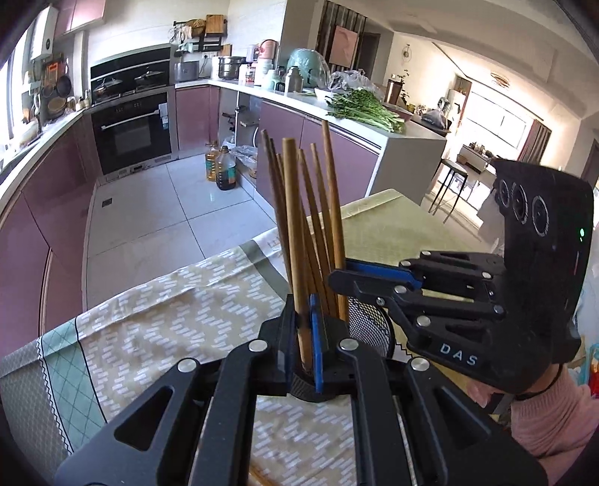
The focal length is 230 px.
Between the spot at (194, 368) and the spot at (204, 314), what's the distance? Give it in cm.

19.7 cm

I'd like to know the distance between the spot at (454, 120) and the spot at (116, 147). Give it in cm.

731.5 cm

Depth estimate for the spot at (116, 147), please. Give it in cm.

144.6 cm

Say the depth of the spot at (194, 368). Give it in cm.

6.3 cm

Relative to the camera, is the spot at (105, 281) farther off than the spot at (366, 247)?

yes

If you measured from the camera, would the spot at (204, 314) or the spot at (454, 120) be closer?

the spot at (204, 314)

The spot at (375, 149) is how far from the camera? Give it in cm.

67.4 cm

